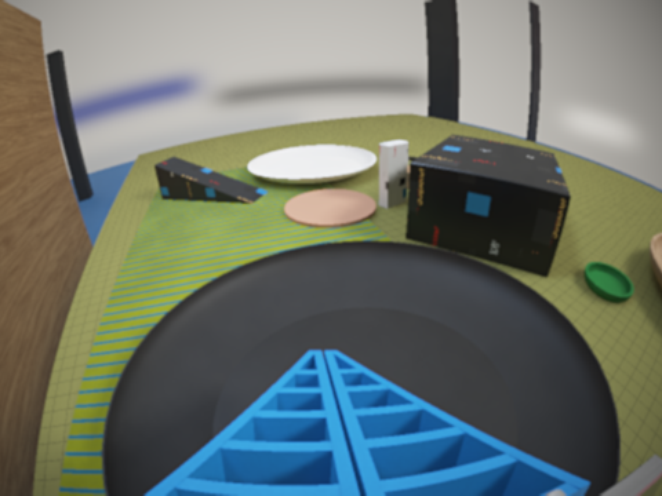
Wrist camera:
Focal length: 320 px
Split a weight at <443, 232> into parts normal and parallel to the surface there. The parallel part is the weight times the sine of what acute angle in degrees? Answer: 90
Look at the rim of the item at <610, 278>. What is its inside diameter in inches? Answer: 1.8
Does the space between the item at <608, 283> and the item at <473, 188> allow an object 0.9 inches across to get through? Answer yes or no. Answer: yes
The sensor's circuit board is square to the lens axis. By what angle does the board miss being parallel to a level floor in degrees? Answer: 60
